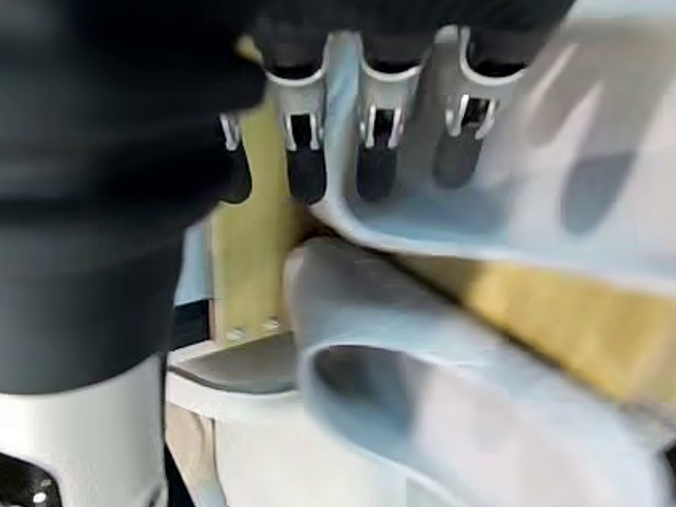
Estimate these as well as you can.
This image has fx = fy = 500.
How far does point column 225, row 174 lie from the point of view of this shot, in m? 0.065m
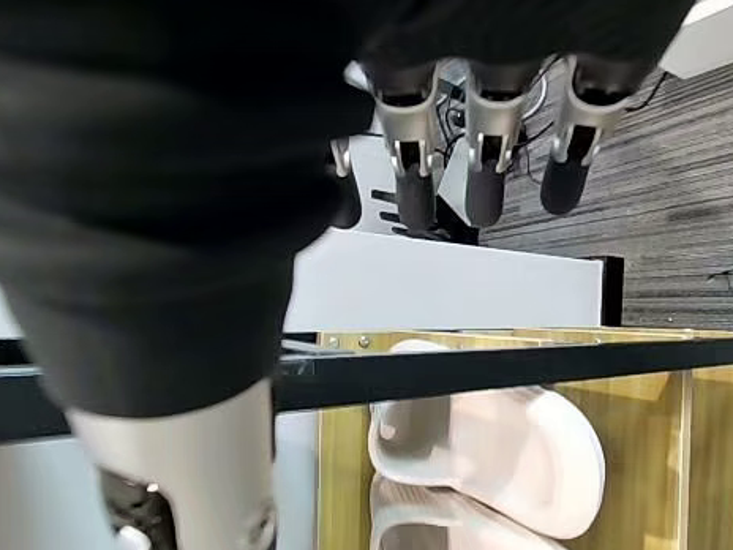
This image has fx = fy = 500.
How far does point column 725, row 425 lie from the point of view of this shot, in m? 0.499m
